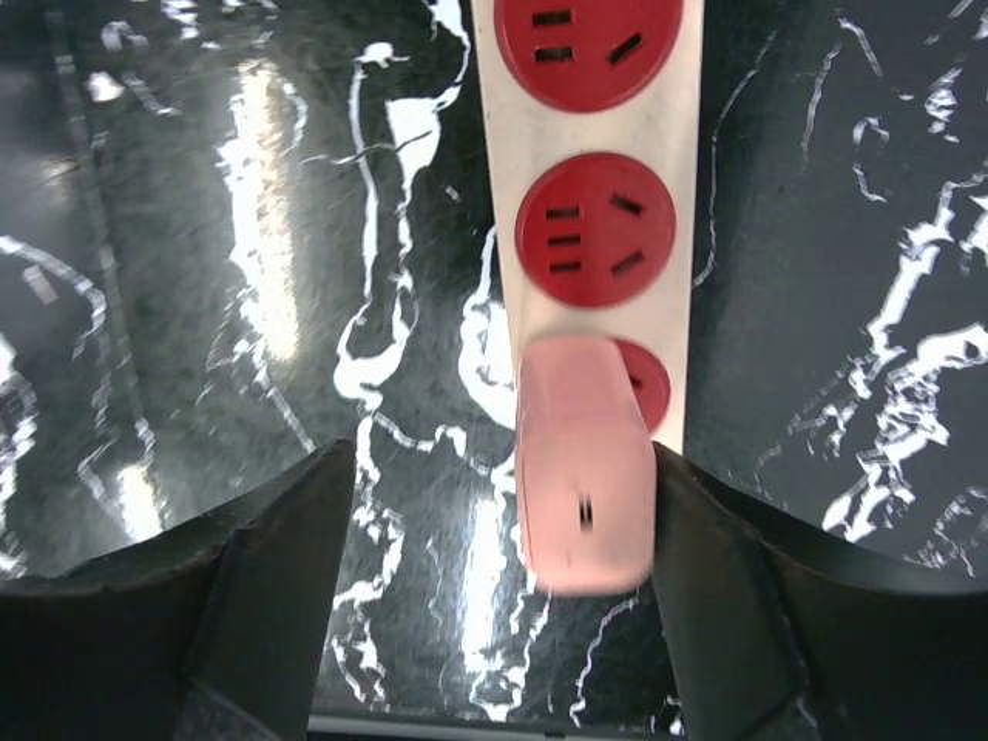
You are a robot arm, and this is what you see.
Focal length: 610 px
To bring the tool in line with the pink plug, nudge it right.
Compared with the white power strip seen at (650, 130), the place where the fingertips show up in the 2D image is lower.
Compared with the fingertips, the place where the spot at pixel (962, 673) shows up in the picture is lower.
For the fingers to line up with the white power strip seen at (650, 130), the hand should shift 0.034 meters to the right.
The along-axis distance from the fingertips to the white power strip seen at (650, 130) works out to 0.041 meters.
